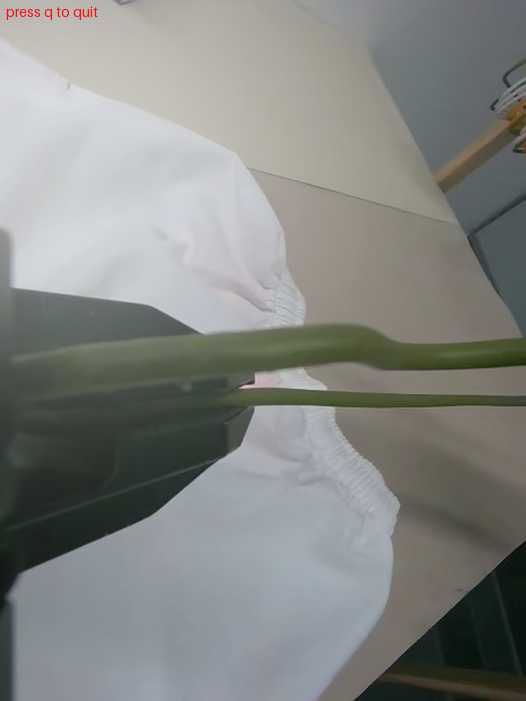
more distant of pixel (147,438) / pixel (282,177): pixel (282,177)
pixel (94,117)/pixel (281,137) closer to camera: pixel (94,117)
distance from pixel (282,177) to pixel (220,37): 200 mm
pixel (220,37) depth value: 476 mm
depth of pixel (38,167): 232 mm
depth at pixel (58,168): 239 mm
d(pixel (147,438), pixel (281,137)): 460 mm
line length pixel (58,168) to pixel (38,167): 11 mm
